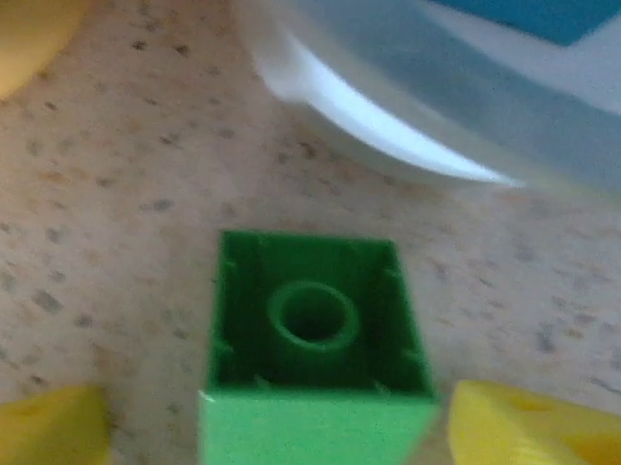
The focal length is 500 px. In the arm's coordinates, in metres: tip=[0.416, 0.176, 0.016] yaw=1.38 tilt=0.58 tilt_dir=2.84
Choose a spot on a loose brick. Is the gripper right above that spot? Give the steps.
Loose brick: at (314, 357)
Where the gripper would land: (273, 406)
Gap right in the image ~ 0.006 m
Gap up in the image ~ 0.012 m
Image right, in the arm's axes = (cos(yaw), sin(yaw)) = (cos(1.38), sin(1.38)) = (0.190, 0.982)
Image up, in the arm's axes = (-sin(yaw), cos(yaw)) = (-0.982, 0.190)
Move = gap right * image right + gap up * image up = 0.006 * (0.190, 0.982) + 0.012 * (-0.982, 0.190) = (-0.011, 0.008) m
Target = tip + move = (0.416, 0.176) + (-0.011, 0.008) = (0.405, 0.184) m
Distance to move = sqrt((-0.011)**2 + 0.008**2) = 0.014 m
Lined up (within 0.02 m)? 0.014 < 0.02, so yes
